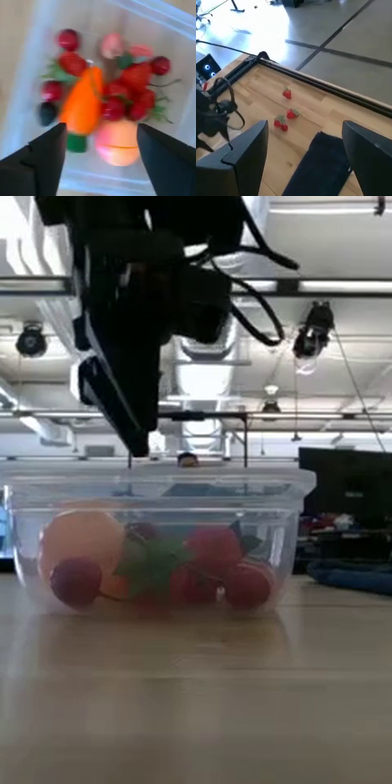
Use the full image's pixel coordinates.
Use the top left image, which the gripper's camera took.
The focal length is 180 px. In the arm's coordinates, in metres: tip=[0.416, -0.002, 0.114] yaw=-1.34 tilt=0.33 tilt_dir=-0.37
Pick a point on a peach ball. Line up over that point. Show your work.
Peach ball: at (117, 143)
Going straight down, the gripper lands at: (85, 115)
Error right in the picture ≈ 0.031 m
Error up in the picture ≈ -0.028 m
Picture right, in the arm's axes = (cos(yaw), sin(yaw)) = (cos(-1.34), sin(-1.34)) = (0.229, -0.973)
Picture up, in the arm's axes = (-sin(yaw), cos(yaw)) = (0.973, 0.229)
Move = error right × picture right + error up × picture up = 0.031 × (0.229, -0.973) + (-0.028) × (0.973, 0.229) = (-0.020, -0.037) m
Target = tip + move = (0.416, -0.002) + (-0.020, -0.037) = (0.396, -0.039) m
Distance to move = √((-0.020)² + (-0.037)²) = 0.042 m
Lined up already (within 0.02 m)? 0.042 ≥ 0.02, so no
